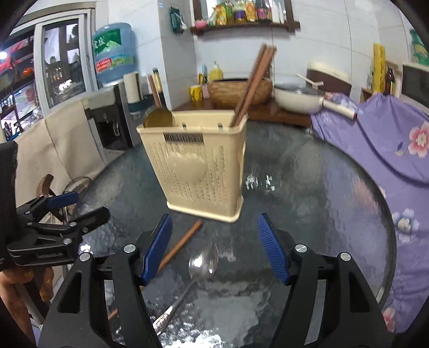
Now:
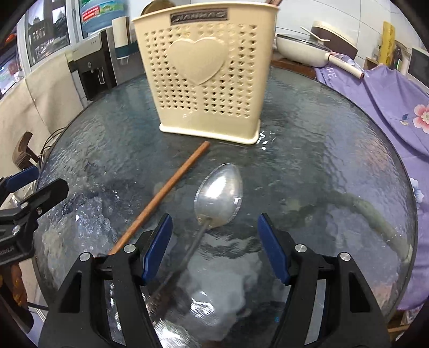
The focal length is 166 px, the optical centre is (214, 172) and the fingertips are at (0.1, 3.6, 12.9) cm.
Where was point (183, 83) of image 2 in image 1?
[179, 179]
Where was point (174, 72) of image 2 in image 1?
[172, 173]
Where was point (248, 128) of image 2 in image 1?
[230, 210]
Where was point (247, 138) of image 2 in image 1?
[230, 217]
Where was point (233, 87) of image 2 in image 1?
[214, 185]
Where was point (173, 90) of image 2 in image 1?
[173, 182]
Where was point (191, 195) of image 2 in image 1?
[187, 260]
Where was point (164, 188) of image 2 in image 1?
[169, 255]
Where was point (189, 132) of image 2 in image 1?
[188, 211]
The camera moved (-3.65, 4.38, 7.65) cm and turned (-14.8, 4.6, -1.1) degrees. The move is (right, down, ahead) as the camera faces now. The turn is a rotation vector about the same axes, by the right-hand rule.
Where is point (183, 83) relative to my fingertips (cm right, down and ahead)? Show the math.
Match in image 1: (179, 179)
Lens distortion: too large to triangulate
Depth by eye ≈ 15.4 cm
Right of the camera ≈ -3.3 cm
Down from the camera ≈ -9.5 cm
Offset = (right, down, depth) − fingertips = (-3.3, -9.5, 15.4) − (0.1, 3.6, 12.9) = (-3.4, -13.1, 2.5) cm
Between the fingers? no
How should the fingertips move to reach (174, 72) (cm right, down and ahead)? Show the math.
Match in image 1: (172, 173)
Lens distortion: too large to triangulate
Depth by eye ≈ 14.5 cm
Right of the camera ≈ -4.1 cm
Down from the camera ≈ -10.3 cm
Offset = (right, down, depth) − fingertips = (-4.1, -10.3, 14.5) − (0.1, 3.6, 12.9) = (-4.2, -13.9, 1.6) cm
Between the fingers? no
